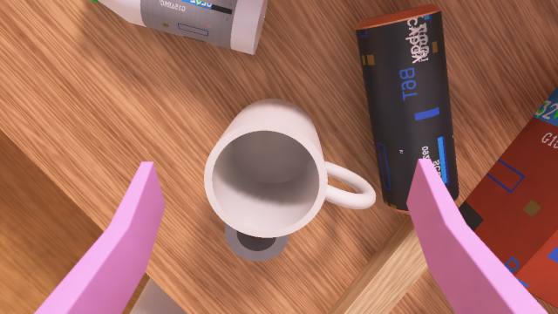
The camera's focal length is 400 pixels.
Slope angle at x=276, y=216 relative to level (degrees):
90
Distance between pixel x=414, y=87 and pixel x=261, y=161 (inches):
4.9
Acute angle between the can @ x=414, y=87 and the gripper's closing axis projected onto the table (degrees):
78
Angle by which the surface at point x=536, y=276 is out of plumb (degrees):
90
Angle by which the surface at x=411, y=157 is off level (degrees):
17
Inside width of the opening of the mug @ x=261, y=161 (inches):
2.5
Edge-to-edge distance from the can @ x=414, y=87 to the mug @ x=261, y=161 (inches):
0.4
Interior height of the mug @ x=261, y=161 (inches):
2.9
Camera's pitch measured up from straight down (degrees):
18
